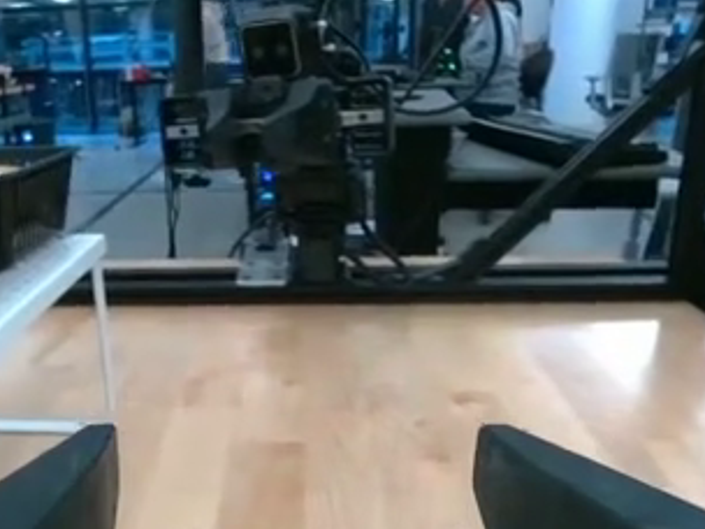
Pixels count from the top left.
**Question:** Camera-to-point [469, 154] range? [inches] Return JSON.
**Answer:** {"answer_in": 49.1}

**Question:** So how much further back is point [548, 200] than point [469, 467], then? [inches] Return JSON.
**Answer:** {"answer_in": 11.2}

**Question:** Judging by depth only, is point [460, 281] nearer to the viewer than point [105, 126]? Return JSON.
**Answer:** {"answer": true}

